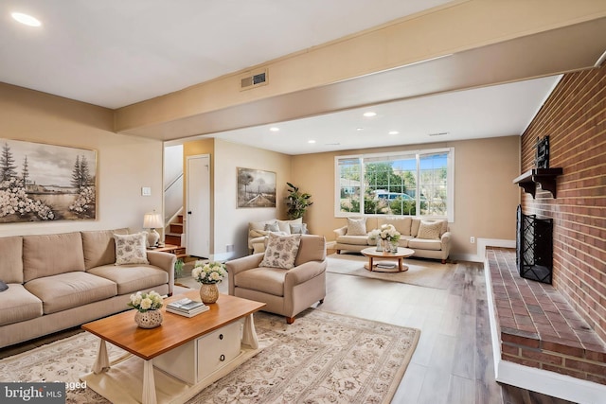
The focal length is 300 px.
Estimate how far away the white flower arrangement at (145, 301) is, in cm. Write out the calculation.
Edge pixels: (127, 303), (162, 302)
Actual size ≈ 24.3 cm
Size in pixels = sqrt((162 - 127)^2 + (303 - 302)^2) = 35 px
Depth = focal length * actual size / size in pixels = 300 * 24.3 / 35 = 208.3 cm
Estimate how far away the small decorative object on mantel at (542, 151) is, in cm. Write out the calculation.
Edge pixels: (543, 136), (542, 168)
Actual size ≈ 37.4 cm
Size in pixels = sqrt((543 - 542)^2 + (168 - 136)^2) = 32 px
Depth = focal length * actual size / size in pixels = 300 * 37.4 / 32 = 350.6 cm
